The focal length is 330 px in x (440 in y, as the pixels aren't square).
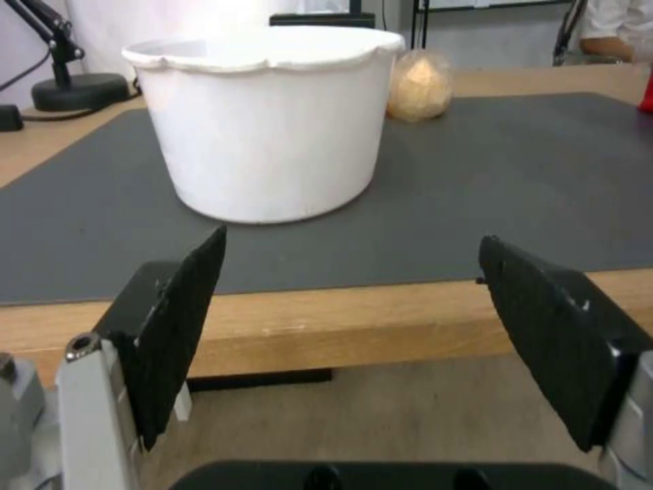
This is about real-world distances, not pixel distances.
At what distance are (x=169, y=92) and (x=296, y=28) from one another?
8.10 inches

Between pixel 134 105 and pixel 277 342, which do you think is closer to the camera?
pixel 277 342

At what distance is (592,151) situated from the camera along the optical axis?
0.383 metres

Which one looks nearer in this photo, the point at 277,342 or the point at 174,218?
the point at 277,342

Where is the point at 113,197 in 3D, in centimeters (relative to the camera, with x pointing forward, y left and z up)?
(30.7, 19.9, 3.5)

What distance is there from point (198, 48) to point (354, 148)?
0.688 feet

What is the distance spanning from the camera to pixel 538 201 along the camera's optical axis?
296mm

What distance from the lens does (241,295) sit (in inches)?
8.38

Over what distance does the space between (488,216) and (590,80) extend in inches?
23.73

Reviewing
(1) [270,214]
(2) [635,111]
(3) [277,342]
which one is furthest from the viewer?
(2) [635,111]

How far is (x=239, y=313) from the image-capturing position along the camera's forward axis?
202mm

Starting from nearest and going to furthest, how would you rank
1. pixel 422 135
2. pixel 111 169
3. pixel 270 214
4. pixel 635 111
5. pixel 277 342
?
pixel 277 342
pixel 270 214
pixel 111 169
pixel 422 135
pixel 635 111

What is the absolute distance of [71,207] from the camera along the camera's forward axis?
29.2 centimetres

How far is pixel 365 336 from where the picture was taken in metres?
0.196

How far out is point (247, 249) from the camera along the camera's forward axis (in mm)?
248

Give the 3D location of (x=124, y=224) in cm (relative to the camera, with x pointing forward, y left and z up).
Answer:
(27.1, 16.7, 1.3)

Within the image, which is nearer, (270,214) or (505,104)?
(270,214)

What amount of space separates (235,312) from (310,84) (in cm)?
12.0

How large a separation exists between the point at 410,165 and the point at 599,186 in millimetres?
180

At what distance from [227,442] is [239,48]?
0.884 m

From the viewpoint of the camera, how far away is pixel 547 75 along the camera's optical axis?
70.5 cm

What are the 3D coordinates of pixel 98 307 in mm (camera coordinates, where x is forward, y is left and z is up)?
(204, 142, -29)

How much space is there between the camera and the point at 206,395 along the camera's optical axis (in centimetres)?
110.1
